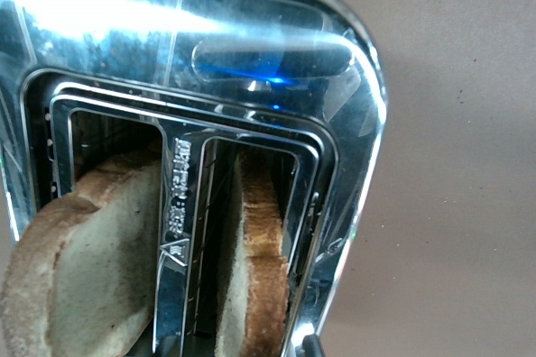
(1) Rotate this image 180 degrees: would the toaster @ x=96, y=78 then appear higher than the slice @ x=76, y=302?
Solution: no
(2) If the image were cropped to keep only x >= width / 2, would the slice @ x=76, y=302 be cut out?
Solution: yes
(3) If the gripper must avoid moving toward the toaster @ x=96, y=78, should it shift left or right in the camera image?
Solution: right
